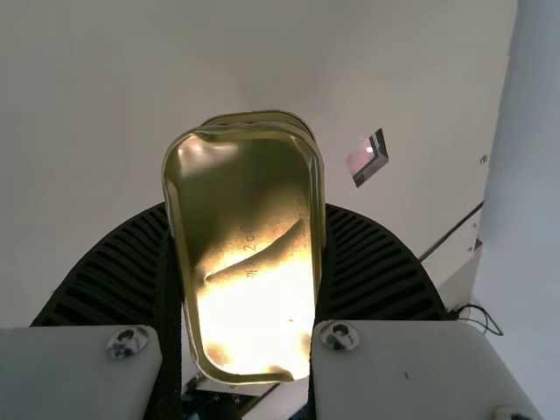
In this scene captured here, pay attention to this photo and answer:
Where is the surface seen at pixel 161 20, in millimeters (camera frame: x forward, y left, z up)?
(195, 68, 106)

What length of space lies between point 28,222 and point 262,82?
187 mm

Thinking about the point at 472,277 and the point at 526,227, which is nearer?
the point at 526,227

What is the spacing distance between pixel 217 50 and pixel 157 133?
0.226 feet

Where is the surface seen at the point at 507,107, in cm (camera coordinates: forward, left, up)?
(53.4, -35.8, 15.4)

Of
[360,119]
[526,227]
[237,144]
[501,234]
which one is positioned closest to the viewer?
[237,144]

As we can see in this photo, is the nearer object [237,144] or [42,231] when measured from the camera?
[237,144]

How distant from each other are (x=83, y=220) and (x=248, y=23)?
17.8cm

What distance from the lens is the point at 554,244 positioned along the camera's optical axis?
2.128 feet

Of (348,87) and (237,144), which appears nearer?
(237,144)

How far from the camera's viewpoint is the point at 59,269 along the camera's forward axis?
257mm

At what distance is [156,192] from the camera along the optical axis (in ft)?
0.859

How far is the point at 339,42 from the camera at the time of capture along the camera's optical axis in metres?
0.269

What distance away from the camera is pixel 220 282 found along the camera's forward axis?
10.9 cm

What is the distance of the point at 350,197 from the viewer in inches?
16.29

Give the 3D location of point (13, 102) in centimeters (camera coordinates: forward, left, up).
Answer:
(18.1, 14.3, 5.4)

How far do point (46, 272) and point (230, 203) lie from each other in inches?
8.90

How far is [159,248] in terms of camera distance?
0.103m

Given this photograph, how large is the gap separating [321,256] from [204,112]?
173 mm

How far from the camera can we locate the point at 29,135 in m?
0.193

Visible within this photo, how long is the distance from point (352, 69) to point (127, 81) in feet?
0.600

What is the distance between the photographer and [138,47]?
0.645 feet

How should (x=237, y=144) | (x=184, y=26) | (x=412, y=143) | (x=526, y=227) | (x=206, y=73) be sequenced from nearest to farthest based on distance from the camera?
(x=237, y=144)
(x=184, y=26)
(x=206, y=73)
(x=412, y=143)
(x=526, y=227)
